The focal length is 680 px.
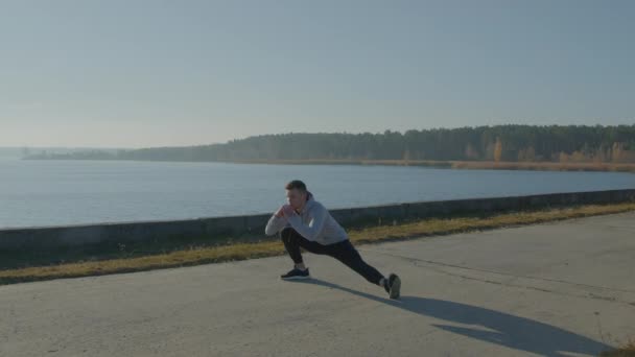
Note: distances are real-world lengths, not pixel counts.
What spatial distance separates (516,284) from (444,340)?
2478 millimetres

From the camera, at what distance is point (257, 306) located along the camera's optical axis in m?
6.14

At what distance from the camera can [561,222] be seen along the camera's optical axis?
14.0 metres

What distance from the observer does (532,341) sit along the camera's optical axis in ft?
16.9

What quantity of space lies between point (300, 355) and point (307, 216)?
7.59ft

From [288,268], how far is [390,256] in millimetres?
1662

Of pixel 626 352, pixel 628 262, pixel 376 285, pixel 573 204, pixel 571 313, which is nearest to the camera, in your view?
pixel 626 352

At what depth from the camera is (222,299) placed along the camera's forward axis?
641 centimetres

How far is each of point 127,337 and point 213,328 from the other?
0.66 m

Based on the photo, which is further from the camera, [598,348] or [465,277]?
[465,277]

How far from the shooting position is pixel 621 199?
2264 cm

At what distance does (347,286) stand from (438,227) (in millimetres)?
5850

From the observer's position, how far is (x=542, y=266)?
848 centimetres

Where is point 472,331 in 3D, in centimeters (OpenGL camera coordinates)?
(123, -121, -542)

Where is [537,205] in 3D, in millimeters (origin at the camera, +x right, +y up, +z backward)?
(6234, -755, -19391)

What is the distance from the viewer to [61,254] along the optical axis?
10.0 meters

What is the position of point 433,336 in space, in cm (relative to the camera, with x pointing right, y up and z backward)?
(89, -121, -525)

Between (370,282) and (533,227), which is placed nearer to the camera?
(370,282)

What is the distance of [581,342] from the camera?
5.13 m

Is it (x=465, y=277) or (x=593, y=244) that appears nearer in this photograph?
(x=465, y=277)

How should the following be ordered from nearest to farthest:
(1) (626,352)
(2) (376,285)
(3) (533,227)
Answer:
(1) (626,352) → (2) (376,285) → (3) (533,227)

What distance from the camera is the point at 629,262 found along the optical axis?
894 cm

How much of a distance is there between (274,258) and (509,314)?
372 cm
